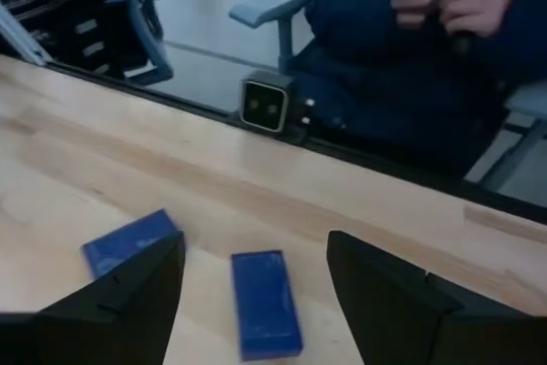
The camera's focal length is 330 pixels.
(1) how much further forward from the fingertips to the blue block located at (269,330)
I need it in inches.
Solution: about 1.7 in
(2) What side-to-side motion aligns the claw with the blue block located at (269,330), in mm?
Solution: 12 mm to the right
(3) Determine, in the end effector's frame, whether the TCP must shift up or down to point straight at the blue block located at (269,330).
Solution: down
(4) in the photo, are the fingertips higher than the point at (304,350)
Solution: yes
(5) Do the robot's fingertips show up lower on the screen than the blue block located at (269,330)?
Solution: no
